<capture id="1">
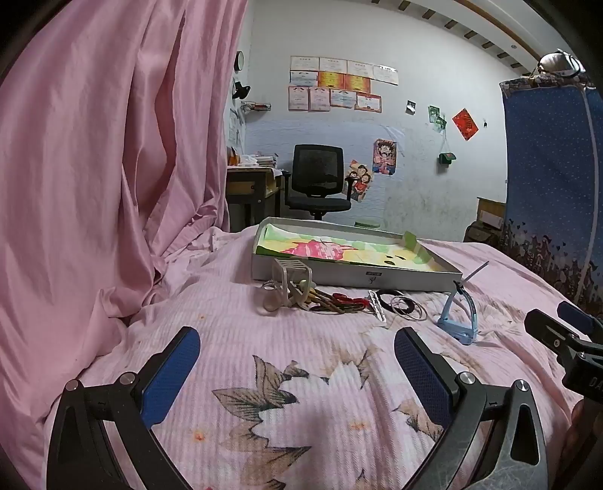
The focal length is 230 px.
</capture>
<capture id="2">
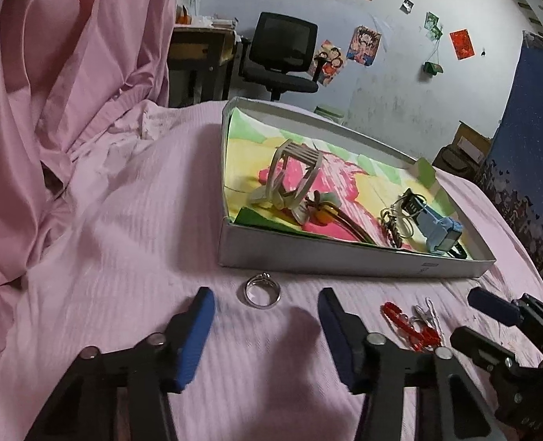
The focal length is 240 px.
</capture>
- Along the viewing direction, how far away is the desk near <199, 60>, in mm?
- approx. 725 mm
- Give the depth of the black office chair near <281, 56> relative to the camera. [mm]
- approx. 1483 mm
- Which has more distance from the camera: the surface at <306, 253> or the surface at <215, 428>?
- the surface at <306, 253>
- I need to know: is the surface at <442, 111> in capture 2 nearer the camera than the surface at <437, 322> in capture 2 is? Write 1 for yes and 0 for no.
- 0
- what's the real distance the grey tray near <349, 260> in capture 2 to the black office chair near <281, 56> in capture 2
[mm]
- approx. 1827 mm
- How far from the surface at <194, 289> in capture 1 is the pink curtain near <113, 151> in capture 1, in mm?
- approx. 326 mm
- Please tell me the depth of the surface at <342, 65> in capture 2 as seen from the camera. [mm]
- approx. 1708 mm
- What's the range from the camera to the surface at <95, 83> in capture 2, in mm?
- approx. 404 mm
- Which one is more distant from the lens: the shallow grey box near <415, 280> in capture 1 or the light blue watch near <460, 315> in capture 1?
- the shallow grey box
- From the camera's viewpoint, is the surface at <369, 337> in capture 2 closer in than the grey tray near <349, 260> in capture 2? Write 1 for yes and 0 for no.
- 1
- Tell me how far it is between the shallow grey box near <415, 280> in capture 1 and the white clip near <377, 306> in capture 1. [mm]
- approx. 100 mm
